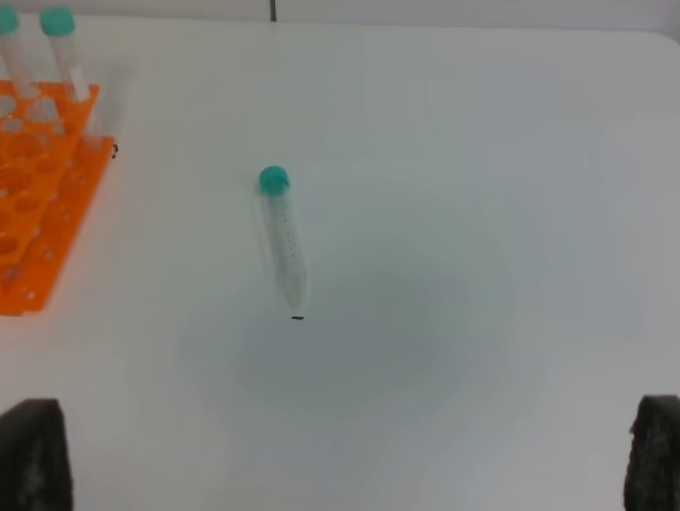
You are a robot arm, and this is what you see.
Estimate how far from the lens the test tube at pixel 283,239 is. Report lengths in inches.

I'd say 19.8in.

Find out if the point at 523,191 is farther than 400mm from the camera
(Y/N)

Y

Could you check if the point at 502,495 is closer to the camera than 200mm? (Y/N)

N

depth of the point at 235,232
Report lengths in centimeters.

It's 50.7cm away.

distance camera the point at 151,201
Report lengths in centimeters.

The camera is 52.3cm from the point at 151,201.

